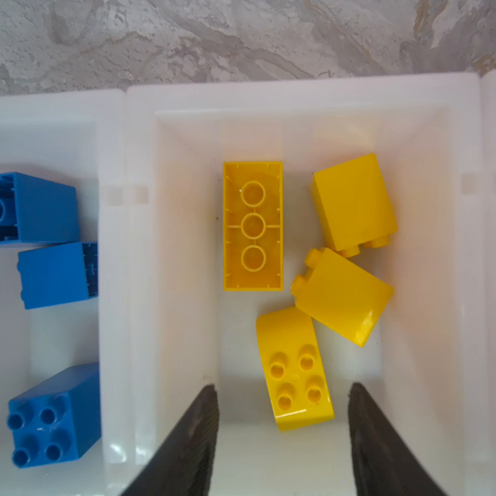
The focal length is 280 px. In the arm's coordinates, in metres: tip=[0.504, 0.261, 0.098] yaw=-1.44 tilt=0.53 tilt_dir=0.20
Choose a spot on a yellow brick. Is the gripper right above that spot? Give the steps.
Yellow brick: pixel (285, 331)
Where the gripper would land: (282, 348)
Gap right in the picture ≈ 0.002 m
Gap up in the picture ≈ 0.008 m
Picture right, in the arm's axes = (cos(yaw), sin(yaw)) = (cos(-1.44), sin(-1.44)) = (0.130, -0.991)
Picture up, in the arm's axes = (-sin(yaw), cos(yaw)) = (0.991, 0.130)
Move = gap right × picture right + gap up × picture up = 0.002 × (0.130, -0.991) + 0.008 × (0.991, 0.130) = (0.008, -0.001) m
New position = tip + move = (0.504, 0.261) + (0.008, -0.001) = (0.512, 0.260) m
Distance to move = √(0.008² + (-0.001)²) = 0.008 m
Lined up (within 0.02 m)? 0.008 < 0.02, so yes
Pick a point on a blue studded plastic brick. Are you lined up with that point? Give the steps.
Blue studded plastic brick: pixel (13, 207)
Where the gripper would land: (282, 348)
Gap right in the picture ≈ -0.134 m
Gap up in the picture ≈ 0.070 m
Picture right, in the arm's axes = (cos(yaw), sin(yaw)) = (cos(-1.44), sin(-1.44)) = (0.130, -0.991)
Picture up, in the arm's axes = (-sin(yaw), cos(yaw)) = (0.991, 0.130)
Move = gap right × picture right + gap up × picture up = -0.134 × (0.130, -0.991) + 0.070 × (0.991, 0.130) = (0.052, 0.142) m
New position = tip + move = (0.504, 0.261) + (0.052, 0.142) = (0.556, 0.403) m
Distance to move = √(0.052² + 0.142²) = 0.151 m
Lined up (within 0.02 m)? 0.151 ≥ 0.02, so no
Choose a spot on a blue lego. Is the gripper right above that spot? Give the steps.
Blue lego: pixel (57, 269)
Where the gripper would land: (282, 348)
Gap right in the picture ≈ -0.130 m
Gap up in the picture ≈ 0.040 m
Picture right, in the arm's axes = (cos(yaw), sin(yaw)) = (cos(-1.44), sin(-1.44)) = (0.130, -0.991)
Picture up, in the arm's axes = (-sin(yaw), cos(yaw)) = (0.991, 0.130)
Move = gap right × picture right + gap up × picture up = -0.130 × (0.130, -0.991) + 0.040 × (0.991, 0.130) = (0.023, 0.134) m
New position = tip + move = (0.504, 0.261) + (0.023, 0.134) = (0.527, 0.395) m
Distance to move = √(0.023² + 0.134²) = 0.136 m
Lined up (within 0.02 m)? 0.136 ≥ 0.02, so no
